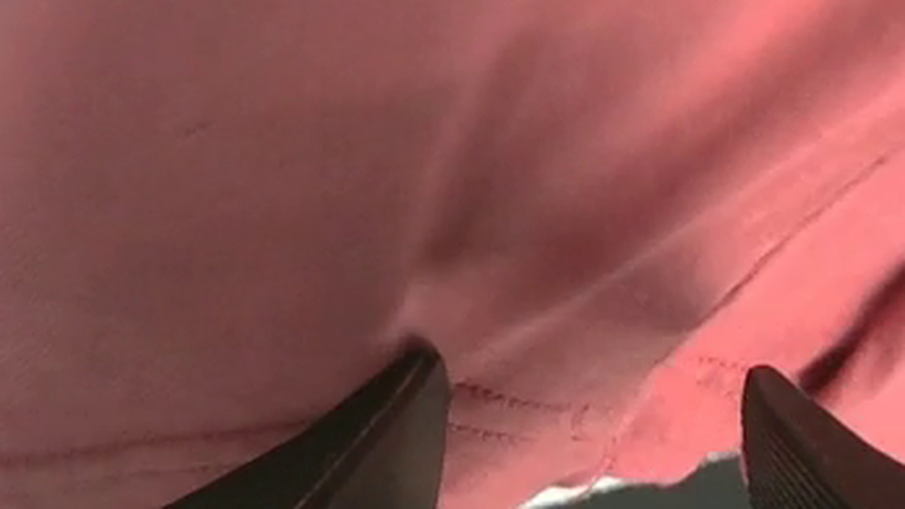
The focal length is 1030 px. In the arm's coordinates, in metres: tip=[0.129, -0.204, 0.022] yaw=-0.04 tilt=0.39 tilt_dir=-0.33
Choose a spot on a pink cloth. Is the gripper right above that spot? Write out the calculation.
Pink cloth: at (627, 9)
Going straight down, the gripper lands at: (579, 368)
Gap right in the picture ≈ 0.011 m
Gap up in the picture ≈ 0.058 m
Picture right, in the arm's axes = (cos(yaw), sin(yaw)) = (cos(-0.04), sin(-0.04)) = (0.999, -0.040)
Picture up, in the arm's axes = (-sin(yaw), cos(yaw)) = (0.040, 0.999)
Move = gap right * picture right + gap up * picture up = 0.011 * (0.999, -0.040) + 0.058 * (0.040, 0.999) = (0.013, 0.058) m
Goal = tip + move = (0.129, -0.204) + (0.013, 0.058) = (0.142, -0.146) m
Distance to move = sqrt(0.013^2 + 0.058^2) = 0.059 m
Lined up (within 0.02 m)? 0.059 >= 0.02, so no
